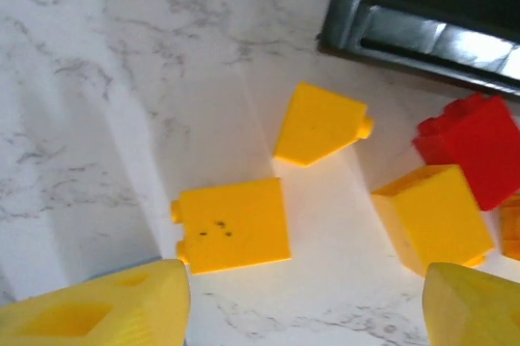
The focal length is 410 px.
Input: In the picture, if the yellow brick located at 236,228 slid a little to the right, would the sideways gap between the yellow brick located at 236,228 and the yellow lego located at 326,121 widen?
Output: no
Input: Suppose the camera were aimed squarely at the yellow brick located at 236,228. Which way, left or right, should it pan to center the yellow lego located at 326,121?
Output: right
